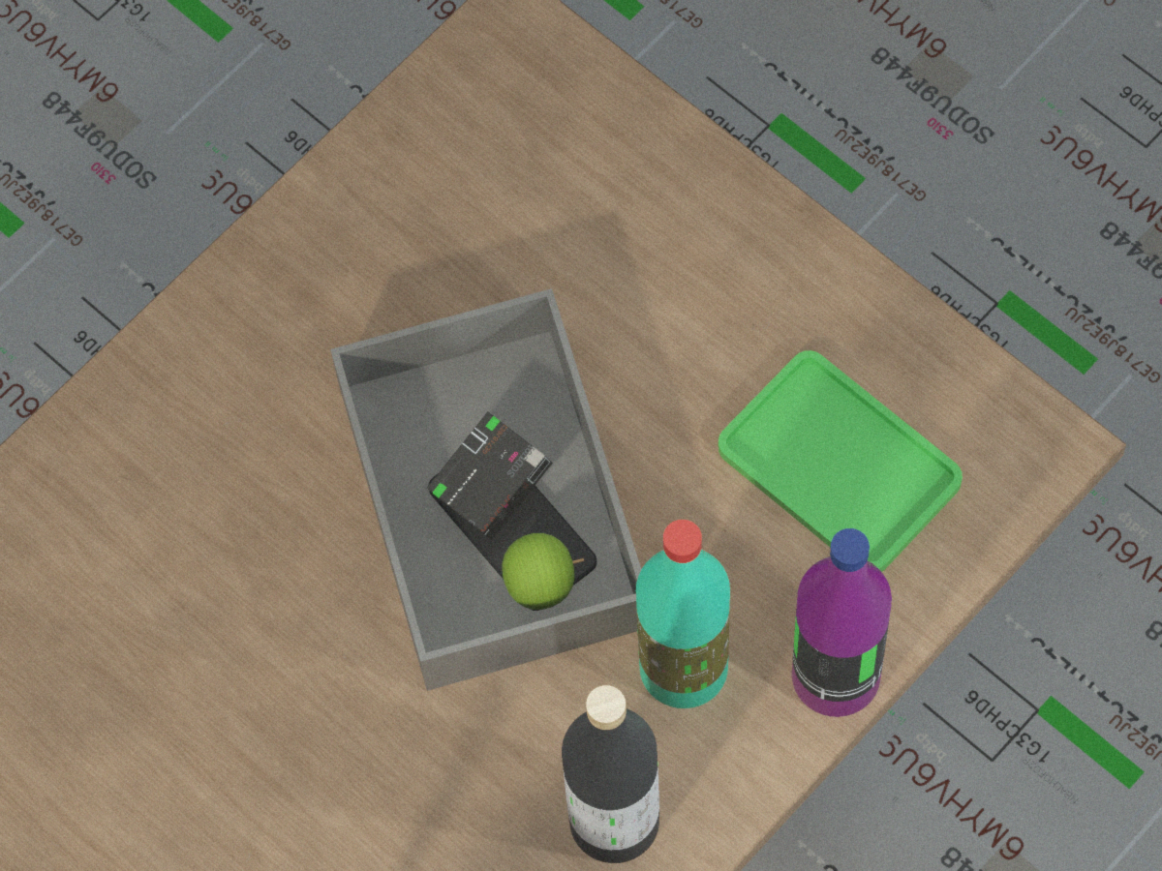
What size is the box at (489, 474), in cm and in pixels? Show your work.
Real size: about 8.4 cm
Edges: (459, 513), (520, 436)
Size in the image = sqrt((520 - 459)^2 + (513 - 436)^2) = 98 px
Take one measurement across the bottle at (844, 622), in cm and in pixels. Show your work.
Real size: about 7.4 cm
Edges: (795, 618), (887, 626)
Size in the image = sqrt((887 - 795)^2 + (626 - 618)^2) = 92 px
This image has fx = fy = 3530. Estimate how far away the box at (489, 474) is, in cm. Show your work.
Depth = focal length * real size / size in the image = 3530 * 8.4 / 98 = 302.6 cm
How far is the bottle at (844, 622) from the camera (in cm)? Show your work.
Depth = focal length * real size / size in the image = 3530 * 7.4 / 92 = 283.9 cm
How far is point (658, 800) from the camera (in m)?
2.910
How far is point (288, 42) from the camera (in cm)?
430.0
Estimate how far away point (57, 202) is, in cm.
422.3
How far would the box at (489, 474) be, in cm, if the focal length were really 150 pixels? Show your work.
Depth = focal length * real size / size in the image = 150 * 8.4 / 98 = 12.9 cm
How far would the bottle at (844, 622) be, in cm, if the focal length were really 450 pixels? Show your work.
Depth = focal length * real size / size in the image = 450 * 7.4 / 92 = 36.2 cm
